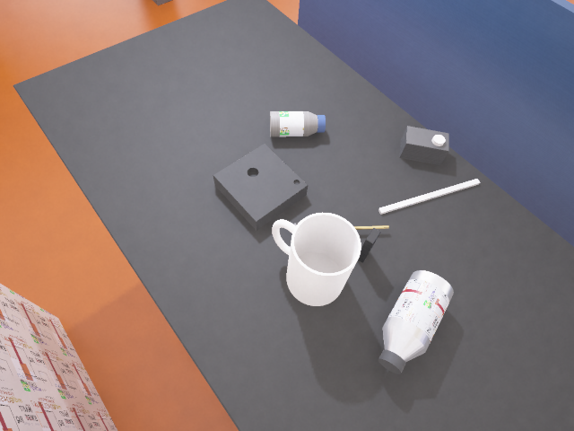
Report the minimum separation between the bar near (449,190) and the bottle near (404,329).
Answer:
11.3 cm
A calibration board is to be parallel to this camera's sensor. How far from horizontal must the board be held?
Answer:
30 degrees
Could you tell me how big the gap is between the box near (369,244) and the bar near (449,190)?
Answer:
6.7 cm
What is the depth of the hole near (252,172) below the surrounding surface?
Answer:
1.0 cm
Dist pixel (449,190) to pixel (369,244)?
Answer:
20.9 cm
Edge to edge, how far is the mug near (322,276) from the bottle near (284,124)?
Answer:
20.2 cm
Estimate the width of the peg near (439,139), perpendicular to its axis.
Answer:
1.9 cm
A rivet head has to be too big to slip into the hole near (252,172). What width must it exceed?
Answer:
1.8 cm
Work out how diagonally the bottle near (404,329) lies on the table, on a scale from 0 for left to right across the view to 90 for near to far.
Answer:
55 degrees
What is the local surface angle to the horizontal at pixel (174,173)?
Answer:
0 degrees
